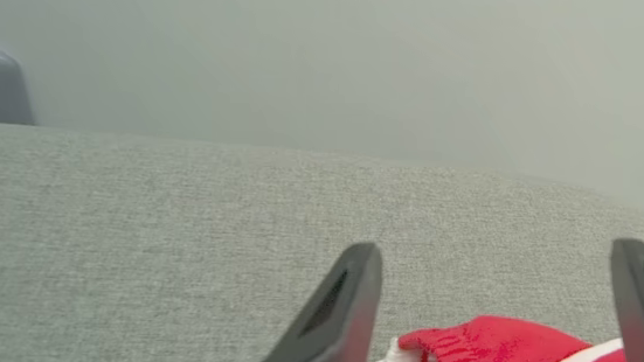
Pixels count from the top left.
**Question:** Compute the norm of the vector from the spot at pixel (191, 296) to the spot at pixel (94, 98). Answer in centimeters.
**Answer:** 42.0 centimeters

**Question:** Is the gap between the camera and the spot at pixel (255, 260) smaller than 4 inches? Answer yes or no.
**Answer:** no

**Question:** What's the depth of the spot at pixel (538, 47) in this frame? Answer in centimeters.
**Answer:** 54.7 centimeters

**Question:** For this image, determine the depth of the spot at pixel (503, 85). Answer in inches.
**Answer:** 22.7 inches

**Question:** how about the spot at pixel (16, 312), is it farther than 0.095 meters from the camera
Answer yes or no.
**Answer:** yes

